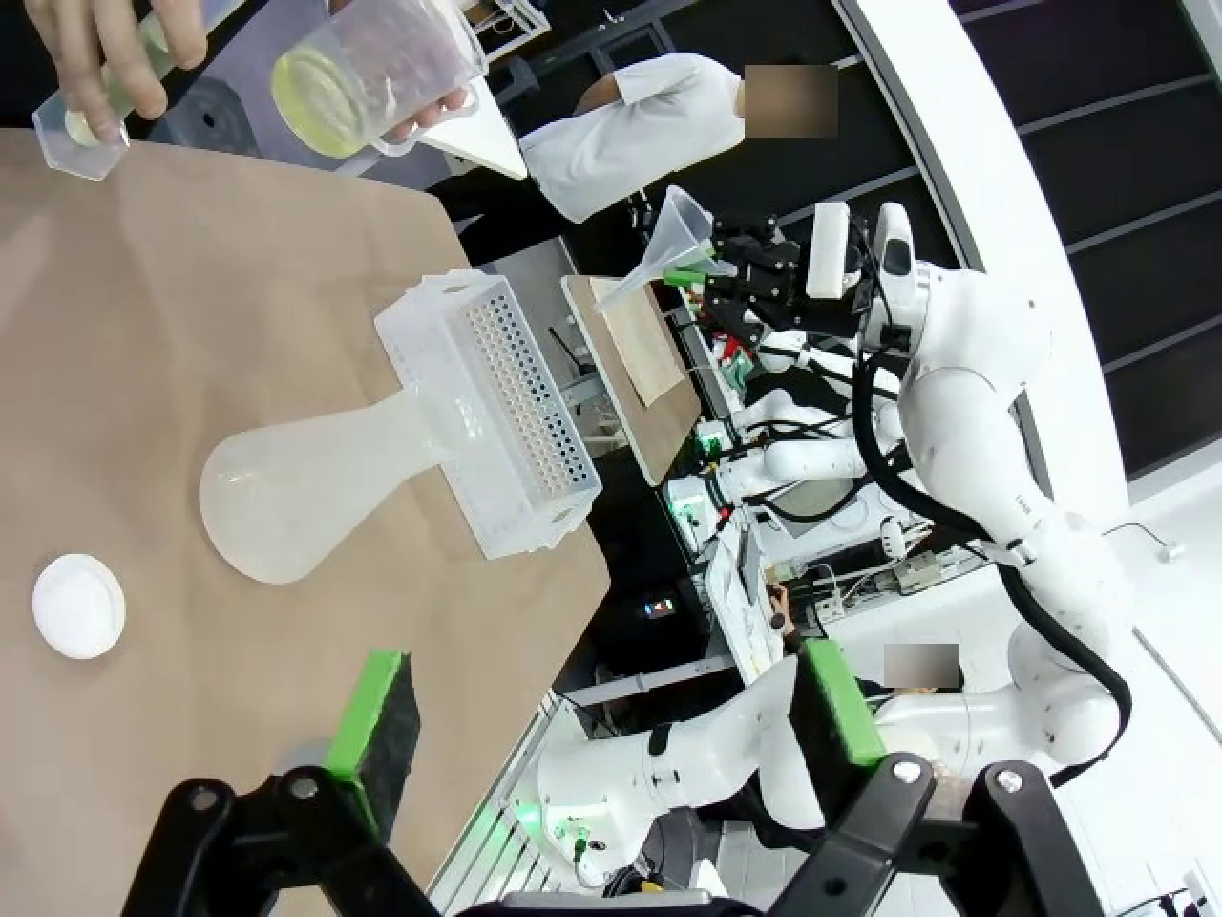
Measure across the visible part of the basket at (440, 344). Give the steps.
True size: about 28.9 cm
Edge pixels: (428, 277), (555, 544)
Apparent size = sqrt((555 - 428)^2 + (544 - 277)^2) = 296 px
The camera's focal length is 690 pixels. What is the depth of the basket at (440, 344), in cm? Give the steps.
Distance from the camera = focal length * true size / apparent size = 690 * 28.9 / 296 = 67.4 cm
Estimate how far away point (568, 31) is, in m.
4.511
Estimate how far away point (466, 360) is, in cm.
80.4
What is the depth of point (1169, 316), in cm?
360.5
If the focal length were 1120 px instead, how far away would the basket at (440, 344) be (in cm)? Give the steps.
Distance from the camera = focal length * true size / apparent size = 1120 * 28.9 / 296 = 109.4 cm
